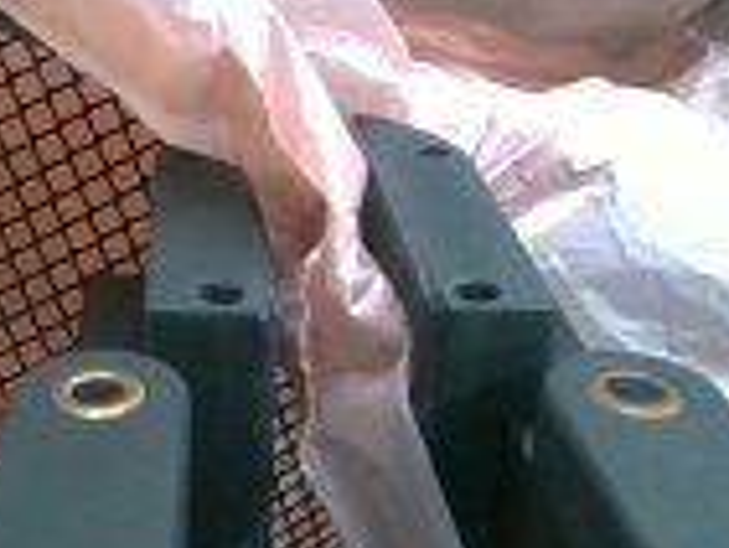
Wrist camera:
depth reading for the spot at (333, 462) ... 88 mm
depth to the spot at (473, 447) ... 81 mm
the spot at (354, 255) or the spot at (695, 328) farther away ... The spot at (695, 328)
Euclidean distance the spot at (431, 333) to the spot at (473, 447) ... 9 mm
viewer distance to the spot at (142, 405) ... 68 mm
